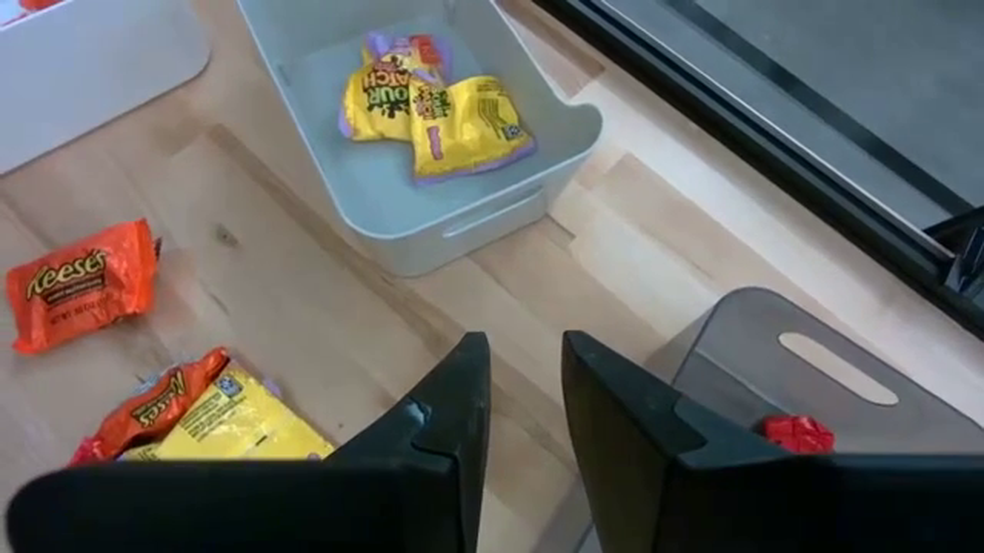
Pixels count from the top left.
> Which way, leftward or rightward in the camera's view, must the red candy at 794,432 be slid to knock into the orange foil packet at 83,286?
leftward
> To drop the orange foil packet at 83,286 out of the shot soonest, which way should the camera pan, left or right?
right
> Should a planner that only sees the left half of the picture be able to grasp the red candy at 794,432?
no
